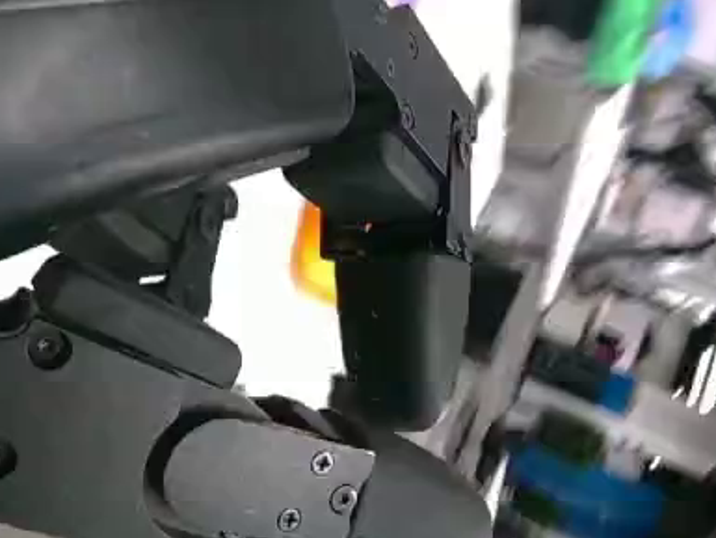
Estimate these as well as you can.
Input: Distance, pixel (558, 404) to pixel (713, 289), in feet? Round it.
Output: 8ft
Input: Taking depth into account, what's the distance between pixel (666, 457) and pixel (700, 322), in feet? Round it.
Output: 3ft
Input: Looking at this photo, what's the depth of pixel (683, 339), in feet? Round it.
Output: 16ft
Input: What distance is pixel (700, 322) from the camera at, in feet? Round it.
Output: 16ft
